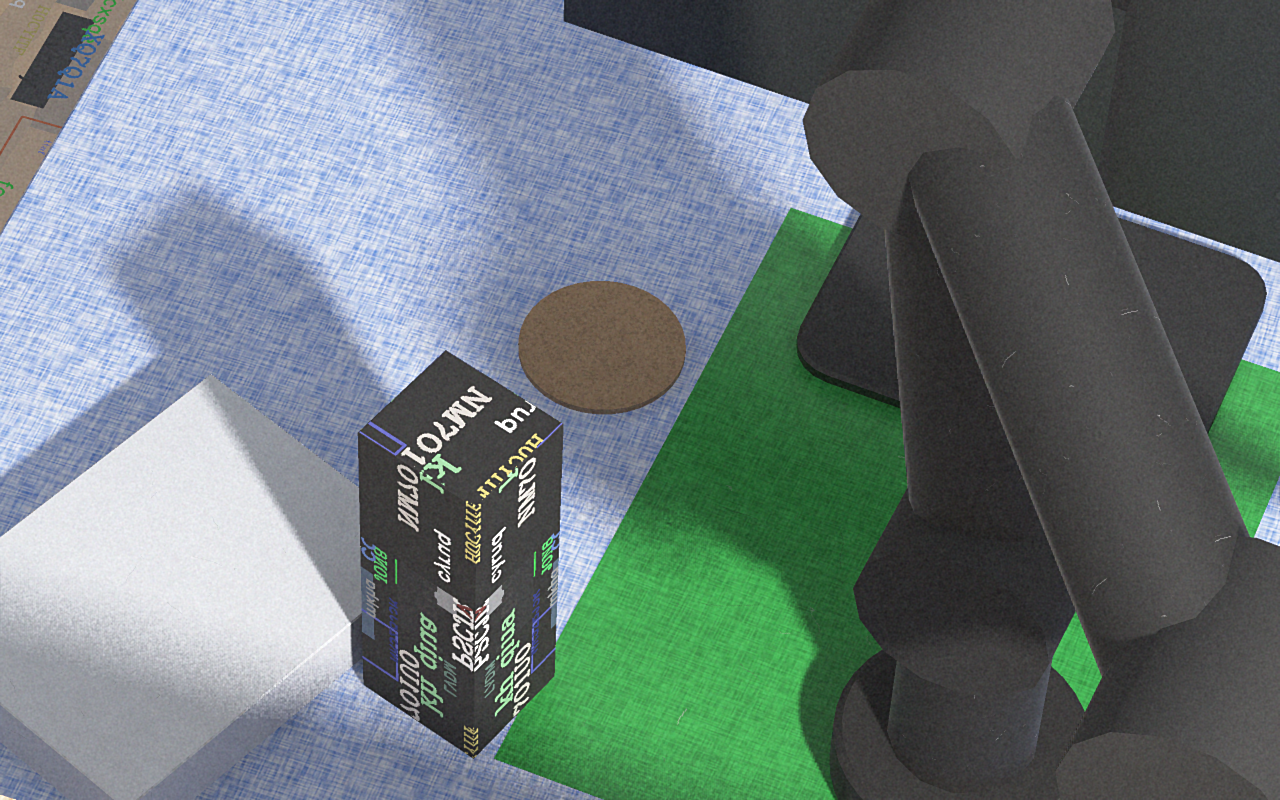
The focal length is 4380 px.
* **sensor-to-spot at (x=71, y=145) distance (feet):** 7.8
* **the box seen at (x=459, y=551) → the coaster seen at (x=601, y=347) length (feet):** 1.0
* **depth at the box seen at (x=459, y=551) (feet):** 6.6
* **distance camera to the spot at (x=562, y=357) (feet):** 7.6
